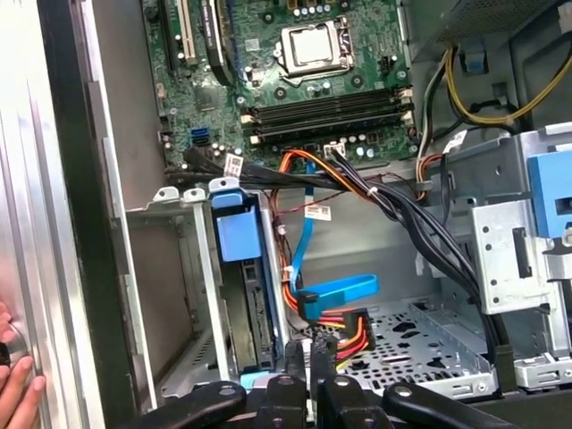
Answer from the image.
Operator: Given the circuit board at pixel (295, 99) and the coloured power plug at pixel (351, 322), return the one closer to the camera.
A) the circuit board
B) the coloured power plug
Robot: B
Operator: Which is the far one, the point at (238, 414) or the disk at pixel (239, 239)?
A) the disk at pixel (239, 239)
B) the point at (238, 414)
Robot: A
Operator: what is distance of the point at (562, 191) to the camera
A) 8.8 cm
B) 18.7 cm
Robot: B
Operator: I need the actual distance from the coloured power plug at pixel (351, 322) to the circuit board at pixel (295, 99), not the on-screen one.
A) 11.4 cm
B) 22.1 cm
Robot: B
Operator: Can you tell if the point at (167, 117) is more than 20 cm away from the camera?
A) No
B) Yes
Robot: B
Operator: Which is nearer to us in this shot, the point at (501, 341) or the point at (382, 76)?
A) the point at (382, 76)
B) the point at (501, 341)
Robot: B
Operator: How far away from the viewer does the point at (490, 335) sit?
A) 20.0 cm
B) 11.3 cm
Robot: A
